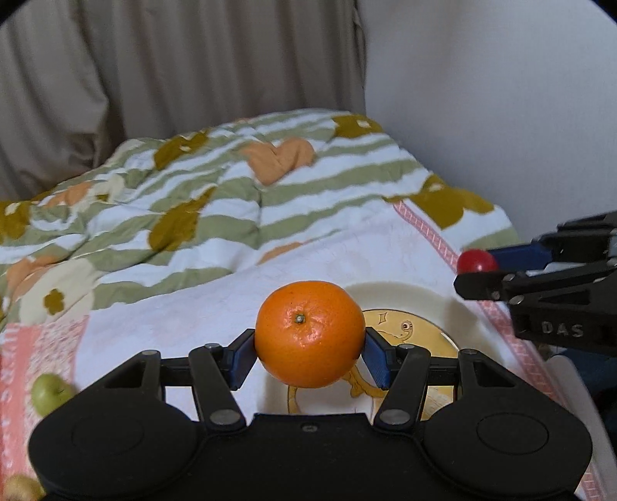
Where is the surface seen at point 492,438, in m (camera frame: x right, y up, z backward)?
(0.040, -0.037, -0.046)

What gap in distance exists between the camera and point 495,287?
143 millimetres

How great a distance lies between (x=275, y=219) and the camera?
67.7cm

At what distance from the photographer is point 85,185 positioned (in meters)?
0.77

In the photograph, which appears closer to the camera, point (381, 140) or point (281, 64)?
point (381, 140)

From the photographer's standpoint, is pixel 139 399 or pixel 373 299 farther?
pixel 373 299

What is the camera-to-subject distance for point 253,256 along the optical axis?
1.924ft

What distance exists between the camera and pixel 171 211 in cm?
67.5

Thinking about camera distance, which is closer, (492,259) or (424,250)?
(492,259)

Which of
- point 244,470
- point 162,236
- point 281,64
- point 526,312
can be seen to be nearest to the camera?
point 244,470

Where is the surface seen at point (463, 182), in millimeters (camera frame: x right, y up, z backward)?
(511, 288, -832)

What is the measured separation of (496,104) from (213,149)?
2.982 feet

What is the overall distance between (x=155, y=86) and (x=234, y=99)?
0.37m

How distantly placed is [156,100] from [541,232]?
1.50 meters

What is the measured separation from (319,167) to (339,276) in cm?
56.7

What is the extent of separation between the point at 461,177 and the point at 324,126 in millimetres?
503

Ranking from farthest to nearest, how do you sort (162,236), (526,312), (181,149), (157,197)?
1. (181,149)
2. (157,197)
3. (162,236)
4. (526,312)

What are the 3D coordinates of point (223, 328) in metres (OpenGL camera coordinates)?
(-0.085, -0.059, -0.272)

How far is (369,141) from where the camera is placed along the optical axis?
0.86 m

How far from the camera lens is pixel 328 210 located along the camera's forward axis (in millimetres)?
666

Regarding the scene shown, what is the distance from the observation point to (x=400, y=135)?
105.7 cm

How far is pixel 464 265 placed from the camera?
17.8 cm

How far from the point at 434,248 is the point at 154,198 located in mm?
763
